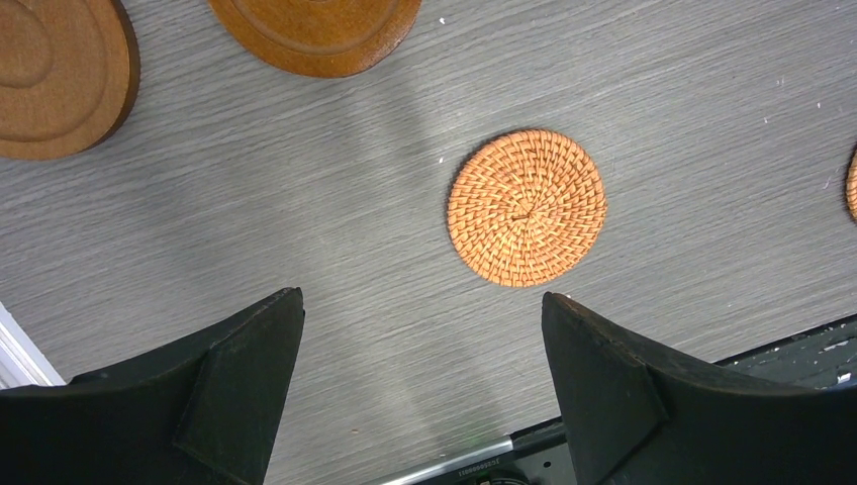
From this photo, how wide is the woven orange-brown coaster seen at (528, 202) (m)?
Approx. 0.095 m.
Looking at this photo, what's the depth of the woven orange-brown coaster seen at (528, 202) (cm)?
Approx. 26.4 cm.
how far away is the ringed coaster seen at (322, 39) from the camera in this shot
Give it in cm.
Approx. 21.7 cm.
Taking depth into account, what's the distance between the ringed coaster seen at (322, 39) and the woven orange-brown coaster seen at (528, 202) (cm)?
Approx. 14.4 cm.
